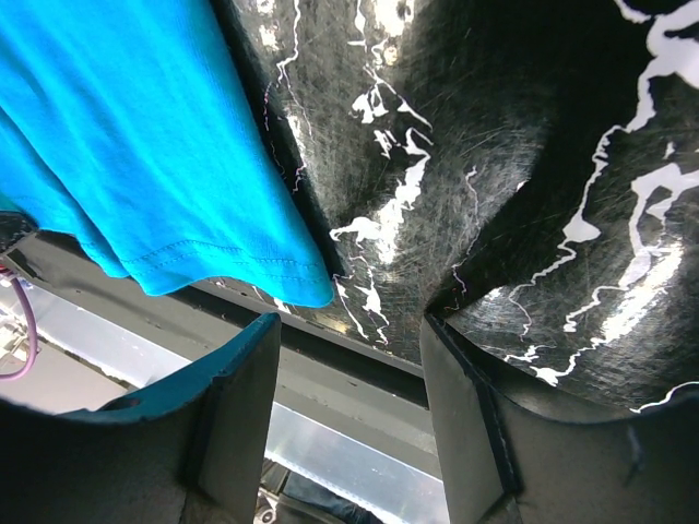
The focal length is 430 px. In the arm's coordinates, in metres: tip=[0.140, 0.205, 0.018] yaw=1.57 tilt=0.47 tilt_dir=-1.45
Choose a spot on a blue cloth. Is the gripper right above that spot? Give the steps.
Blue cloth: at (132, 150)
Where the gripper would land: (364, 294)
Gap right in the picture ≈ -0.081 m
Gap up in the picture ≈ 0.042 m
Picture right, in the arm's axes = (cos(yaw), sin(yaw)) = (cos(1.57), sin(1.57)) = (0.001, 1.000)
Picture up, in the arm's axes = (-sin(yaw), cos(yaw)) = (-1.000, 0.001)
Move = gap right × picture right + gap up × picture up = -0.081 × (0.001, 1.000) + 0.042 × (-1.000, 0.001) = (-0.042, -0.081) m
Goal = tip + move = (0.140, 0.205) + (-0.042, -0.081) = (0.098, 0.124) m
Distance to move = √((-0.042)² + (-0.081)²) = 0.091 m
Lined up (within 0.02 m)? 0.091 ≥ 0.02, so no
